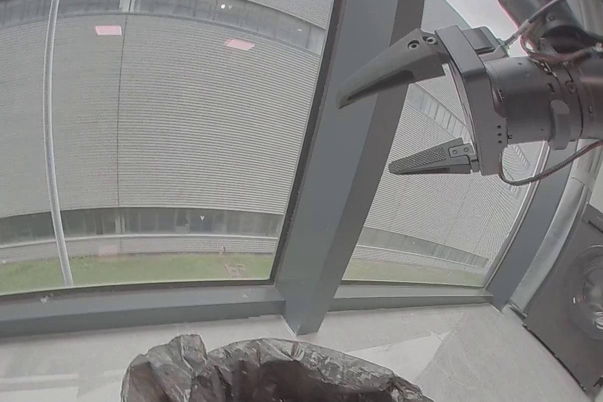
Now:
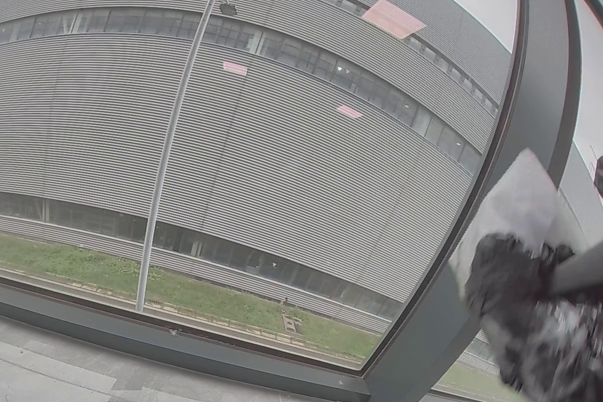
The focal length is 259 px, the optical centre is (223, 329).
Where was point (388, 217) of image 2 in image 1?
[228, 96]
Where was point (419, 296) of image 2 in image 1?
[301, 175]
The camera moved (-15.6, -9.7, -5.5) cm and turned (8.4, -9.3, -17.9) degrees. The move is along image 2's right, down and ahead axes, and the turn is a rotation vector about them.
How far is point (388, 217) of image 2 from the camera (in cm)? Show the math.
In image 1: (228, 96)
Lens distortion: too large to triangulate
Depth ≈ 46.5 cm
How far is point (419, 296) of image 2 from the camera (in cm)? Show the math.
In image 1: (301, 175)
Lens distortion: too large to triangulate
Depth ≈ 54.3 cm
